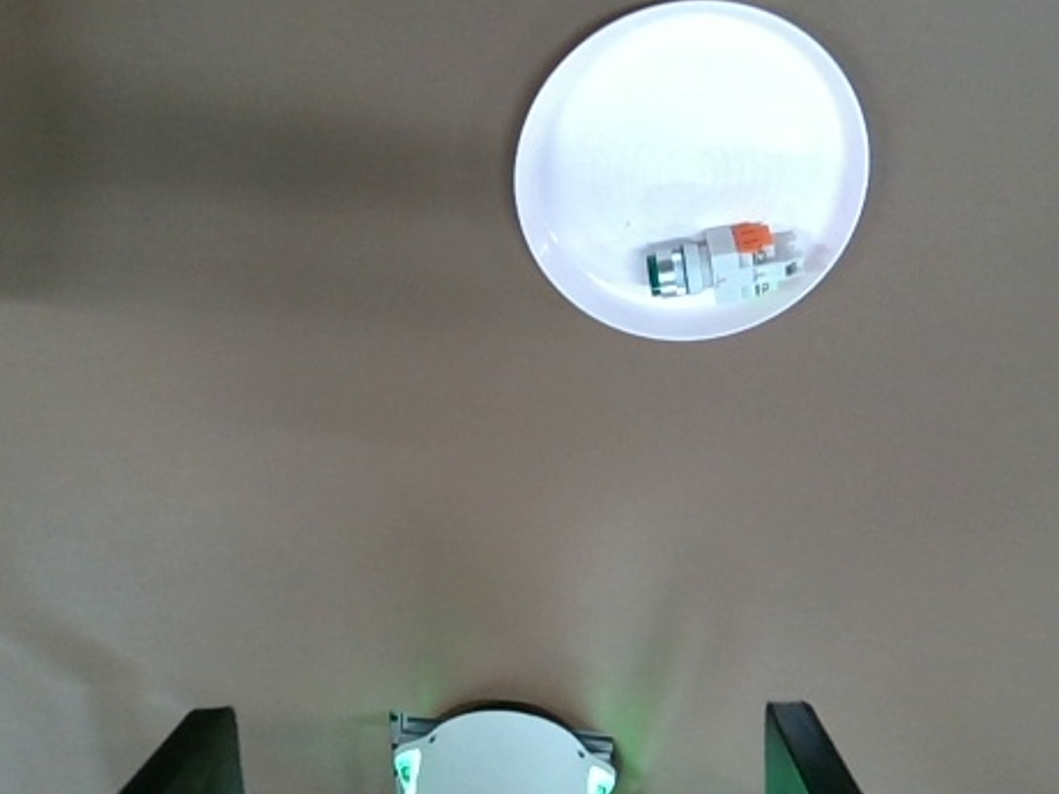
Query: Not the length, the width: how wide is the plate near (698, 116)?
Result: 186 mm
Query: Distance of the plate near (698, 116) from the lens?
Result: 464 mm
